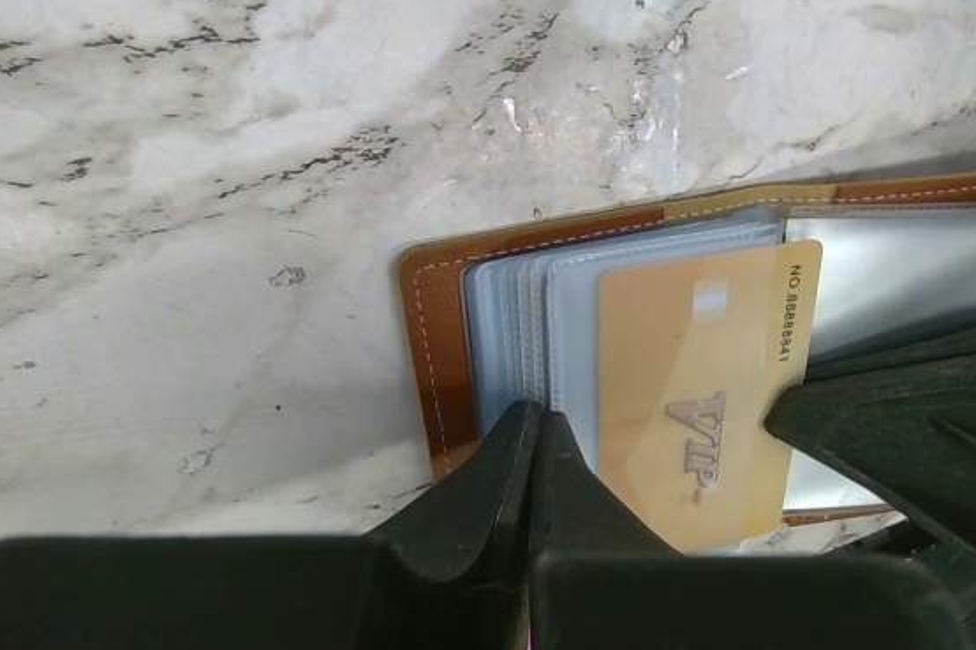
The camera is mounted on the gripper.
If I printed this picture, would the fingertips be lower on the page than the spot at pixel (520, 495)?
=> No
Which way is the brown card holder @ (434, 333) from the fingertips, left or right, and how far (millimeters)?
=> Left by 20 millimeters
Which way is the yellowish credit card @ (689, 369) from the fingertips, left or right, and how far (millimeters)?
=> Right by 35 millimeters
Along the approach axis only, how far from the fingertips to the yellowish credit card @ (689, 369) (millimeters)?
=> 14 millimeters
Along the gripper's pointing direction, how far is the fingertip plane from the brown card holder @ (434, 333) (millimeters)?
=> 10 millimeters
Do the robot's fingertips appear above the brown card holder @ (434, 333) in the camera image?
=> No
